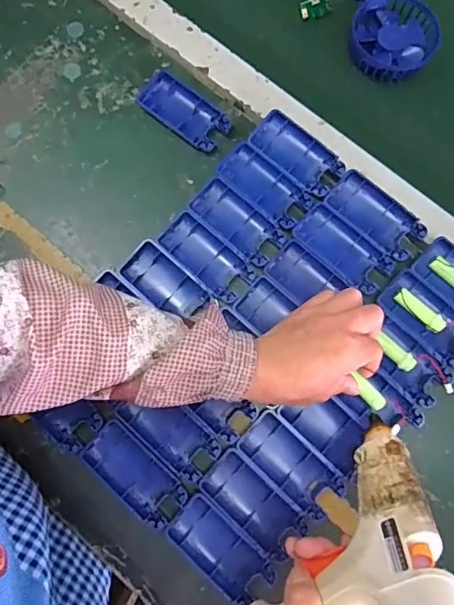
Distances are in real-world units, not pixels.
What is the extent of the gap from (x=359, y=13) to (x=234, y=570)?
1.779 ft

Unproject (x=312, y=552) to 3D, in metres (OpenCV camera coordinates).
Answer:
(0.060, 0.177, 0.352)

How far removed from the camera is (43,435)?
433 mm

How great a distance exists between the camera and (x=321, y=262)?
1.474ft

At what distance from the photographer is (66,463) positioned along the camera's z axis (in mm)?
431

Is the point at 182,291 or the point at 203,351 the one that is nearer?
the point at 203,351

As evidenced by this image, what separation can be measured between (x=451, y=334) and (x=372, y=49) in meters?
0.30

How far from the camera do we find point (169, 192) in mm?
465

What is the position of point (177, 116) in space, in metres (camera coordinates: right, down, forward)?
(-0.051, -0.190, 0.476)

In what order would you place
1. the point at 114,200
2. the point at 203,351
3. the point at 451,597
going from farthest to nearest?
the point at 114,200 → the point at 203,351 → the point at 451,597

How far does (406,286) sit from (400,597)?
0.831 ft

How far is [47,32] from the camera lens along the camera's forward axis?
1.605 ft

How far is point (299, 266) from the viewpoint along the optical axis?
0.45m

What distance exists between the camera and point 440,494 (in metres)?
0.43

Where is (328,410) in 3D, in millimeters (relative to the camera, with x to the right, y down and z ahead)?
(90, 95, 434)

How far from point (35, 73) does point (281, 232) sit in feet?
1.01

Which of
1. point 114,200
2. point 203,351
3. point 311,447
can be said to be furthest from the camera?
point 114,200

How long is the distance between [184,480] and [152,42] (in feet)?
1.43

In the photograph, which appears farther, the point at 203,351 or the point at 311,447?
the point at 311,447

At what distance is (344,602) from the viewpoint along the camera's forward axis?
30.7 cm

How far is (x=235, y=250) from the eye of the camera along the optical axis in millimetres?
446

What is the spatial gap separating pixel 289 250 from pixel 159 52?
0.830 ft
